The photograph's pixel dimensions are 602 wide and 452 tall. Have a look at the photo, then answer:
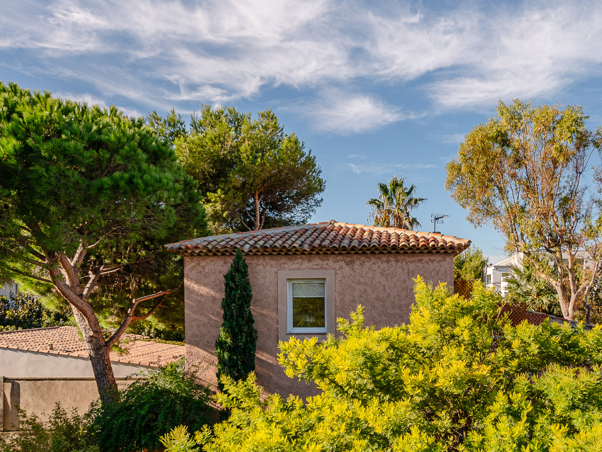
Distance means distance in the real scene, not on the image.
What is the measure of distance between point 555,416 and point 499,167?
21647 millimetres

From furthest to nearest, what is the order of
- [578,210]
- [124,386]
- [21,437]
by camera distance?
[578,210], [124,386], [21,437]

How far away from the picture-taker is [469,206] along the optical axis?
26362mm

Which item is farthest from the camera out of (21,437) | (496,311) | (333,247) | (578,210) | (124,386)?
(578,210)

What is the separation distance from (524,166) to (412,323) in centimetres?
2082

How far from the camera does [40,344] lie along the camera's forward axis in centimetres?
2071

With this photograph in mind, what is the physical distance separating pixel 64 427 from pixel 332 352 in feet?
27.8

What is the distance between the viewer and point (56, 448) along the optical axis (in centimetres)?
1079

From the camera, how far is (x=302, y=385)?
13.9 meters

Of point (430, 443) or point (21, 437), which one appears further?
point (21, 437)

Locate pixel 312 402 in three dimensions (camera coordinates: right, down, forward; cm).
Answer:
(23, 266, 707)

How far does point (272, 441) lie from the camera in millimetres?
5846

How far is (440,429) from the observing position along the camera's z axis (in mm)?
5957

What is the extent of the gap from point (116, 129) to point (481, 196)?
18296 mm

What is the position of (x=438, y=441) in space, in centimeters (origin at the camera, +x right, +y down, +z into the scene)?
(185, 286, 596)

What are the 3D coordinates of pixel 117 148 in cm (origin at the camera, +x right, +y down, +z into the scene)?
(-478, -194, 1466)

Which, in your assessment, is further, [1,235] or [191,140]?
[191,140]

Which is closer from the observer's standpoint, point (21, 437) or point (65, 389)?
point (21, 437)

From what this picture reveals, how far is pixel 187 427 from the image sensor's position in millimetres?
11827

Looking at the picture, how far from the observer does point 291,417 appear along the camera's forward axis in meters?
6.72

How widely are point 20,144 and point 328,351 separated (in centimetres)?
1044

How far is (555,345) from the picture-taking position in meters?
6.34

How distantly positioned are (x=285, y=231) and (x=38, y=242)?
688 centimetres
